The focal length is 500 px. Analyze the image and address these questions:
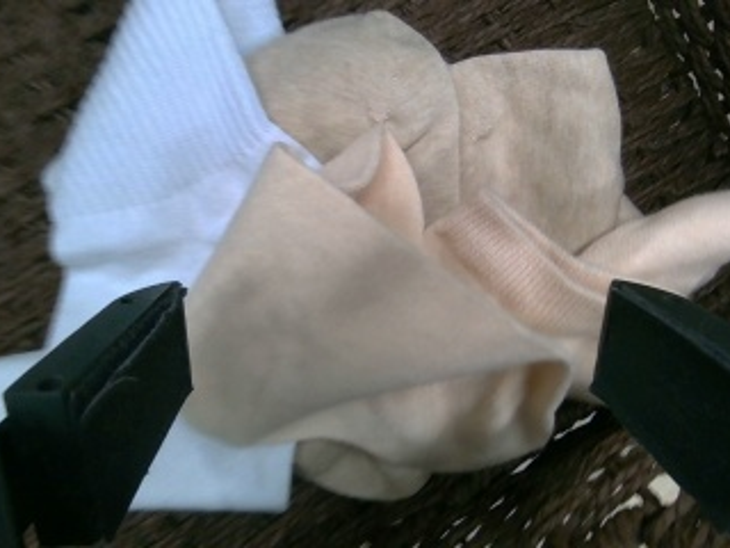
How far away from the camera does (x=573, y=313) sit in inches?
5.43

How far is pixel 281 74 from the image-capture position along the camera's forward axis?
0.145 m

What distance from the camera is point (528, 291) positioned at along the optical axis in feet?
0.450

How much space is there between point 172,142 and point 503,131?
4.16 inches

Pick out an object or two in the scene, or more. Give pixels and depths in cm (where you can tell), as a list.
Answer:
- crumpled beige cloth (398,284)
- white cloth (169,160): 14.2 cm

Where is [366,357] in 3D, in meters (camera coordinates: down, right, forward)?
(0.022, 0.000, 0.131)

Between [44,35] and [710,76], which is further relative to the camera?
[710,76]

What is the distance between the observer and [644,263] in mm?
142

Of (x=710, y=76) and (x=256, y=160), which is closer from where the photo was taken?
(x=256, y=160)

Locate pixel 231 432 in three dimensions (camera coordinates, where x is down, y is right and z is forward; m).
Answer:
(0.047, -0.039, 0.144)

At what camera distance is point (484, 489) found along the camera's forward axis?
18.3cm

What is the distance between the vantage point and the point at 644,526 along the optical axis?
0.438 ft

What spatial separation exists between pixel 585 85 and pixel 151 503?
0.612 feet

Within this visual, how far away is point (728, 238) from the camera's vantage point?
141 mm

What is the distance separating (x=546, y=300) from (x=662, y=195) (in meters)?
0.111

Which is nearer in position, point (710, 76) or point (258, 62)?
point (258, 62)

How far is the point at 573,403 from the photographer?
191 millimetres
